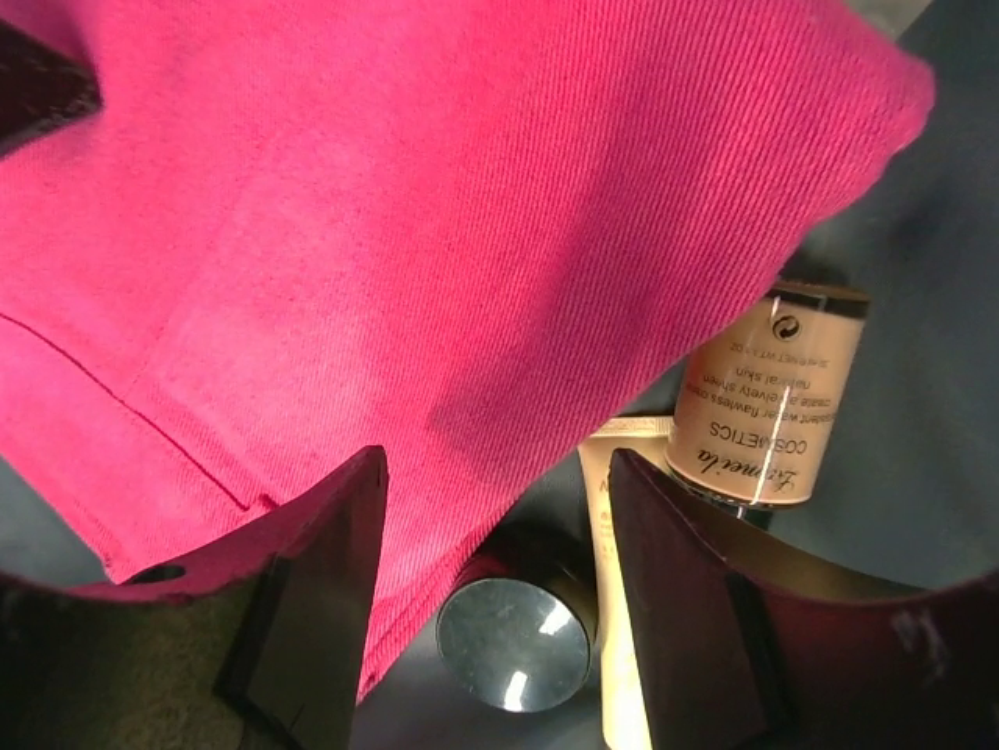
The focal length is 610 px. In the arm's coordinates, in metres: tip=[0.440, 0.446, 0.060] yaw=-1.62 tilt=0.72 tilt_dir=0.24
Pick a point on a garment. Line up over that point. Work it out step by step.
Garment: at (425, 230)
Where the gripper would land: (502, 456)
Error right in the picture: about -0.021 m
Error up in the picture: about 0.056 m
Picture right, in the arm's axes = (cos(yaw), sin(yaw)) = (cos(-1.62), sin(-1.62)) = (-0.049, -0.999)
Picture up, in the arm's axes = (-sin(yaw), cos(yaw)) = (0.999, -0.049)
Move = error right * picture right + error up * picture up = -0.021 * (-0.049, -0.999) + 0.056 * (0.999, -0.049) = (0.057, 0.018) m
New position = tip + move = (0.440, 0.446) + (0.057, 0.018) = (0.497, 0.464) m
Distance to move = sqrt(0.057^2 + 0.018^2) = 0.060 m
Lined up to begin with (within 0.02 m)? 0.060 >= 0.02, so no
